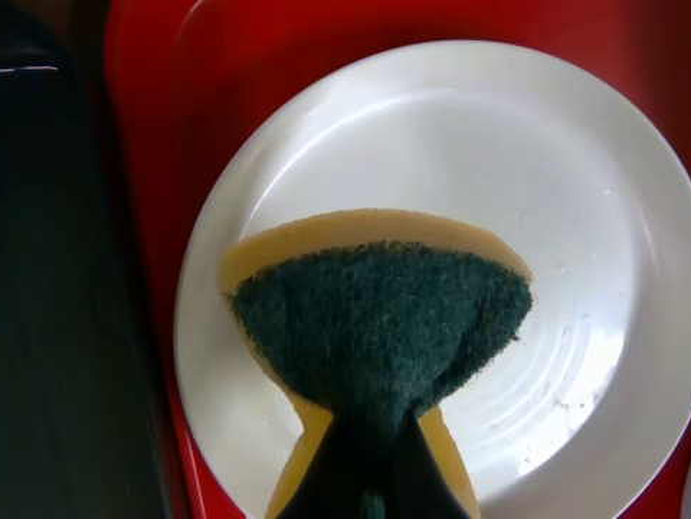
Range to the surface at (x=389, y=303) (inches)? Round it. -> 3 in
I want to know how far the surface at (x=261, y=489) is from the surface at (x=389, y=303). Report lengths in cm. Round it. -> 11 cm
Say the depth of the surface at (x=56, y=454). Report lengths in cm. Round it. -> 17 cm
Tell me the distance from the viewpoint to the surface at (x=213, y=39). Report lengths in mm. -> 154 mm
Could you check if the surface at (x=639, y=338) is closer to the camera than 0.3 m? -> yes
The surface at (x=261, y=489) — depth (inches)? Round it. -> 6 in
